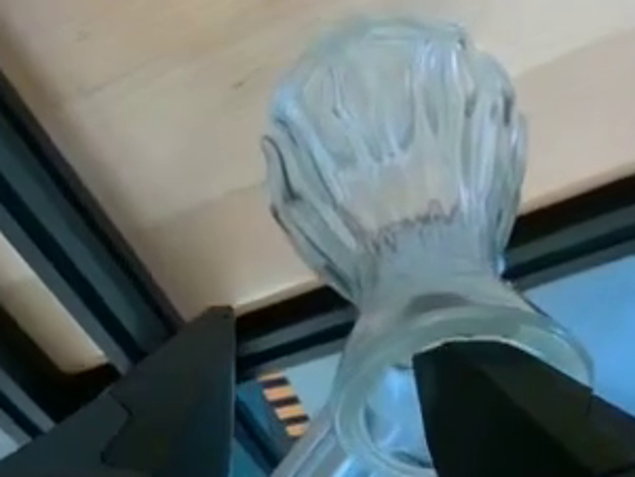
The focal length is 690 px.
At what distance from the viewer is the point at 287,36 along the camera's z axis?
0.567 ft

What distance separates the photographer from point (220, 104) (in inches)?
7.21

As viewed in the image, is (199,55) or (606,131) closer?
(199,55)

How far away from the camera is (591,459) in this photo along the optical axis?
0.06 metres

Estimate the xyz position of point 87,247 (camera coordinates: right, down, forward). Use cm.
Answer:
(-6.6, 0.3, 19.0)

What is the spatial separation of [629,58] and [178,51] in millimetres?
119

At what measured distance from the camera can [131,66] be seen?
0.17 meters

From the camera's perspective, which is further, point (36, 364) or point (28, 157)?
point (36, 364)

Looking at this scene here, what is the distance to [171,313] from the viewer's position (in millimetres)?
219

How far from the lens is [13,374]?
211 mm

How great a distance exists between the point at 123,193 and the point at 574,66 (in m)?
0.13

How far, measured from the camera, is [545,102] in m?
0.19

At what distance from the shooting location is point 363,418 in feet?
0.34

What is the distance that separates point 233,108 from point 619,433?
0.14 m

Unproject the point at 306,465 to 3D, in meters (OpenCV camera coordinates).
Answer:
(-0.003, 0.062, 0.191)

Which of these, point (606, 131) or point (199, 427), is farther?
point (606, 131)

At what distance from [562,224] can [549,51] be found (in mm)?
56
